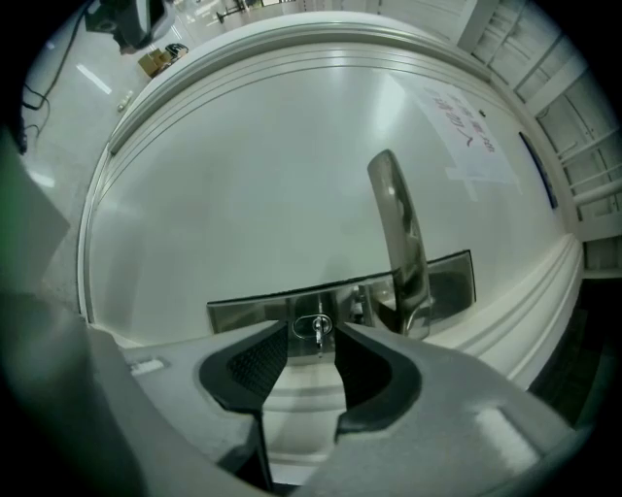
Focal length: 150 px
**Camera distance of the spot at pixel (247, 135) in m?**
~0.177 meters

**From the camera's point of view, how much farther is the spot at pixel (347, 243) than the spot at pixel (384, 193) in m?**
~0.053 meters

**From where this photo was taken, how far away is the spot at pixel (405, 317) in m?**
~0.079 meters

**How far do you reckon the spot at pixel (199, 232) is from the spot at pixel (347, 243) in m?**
~0.180 meters

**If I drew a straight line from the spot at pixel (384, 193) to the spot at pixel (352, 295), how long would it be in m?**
~0.089 meters

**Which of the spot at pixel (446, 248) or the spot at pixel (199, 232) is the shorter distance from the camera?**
the spot at pixel (446, 248)

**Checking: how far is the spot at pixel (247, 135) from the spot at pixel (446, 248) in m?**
~0.302 meters

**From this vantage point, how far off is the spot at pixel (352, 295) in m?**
~0.127 meters

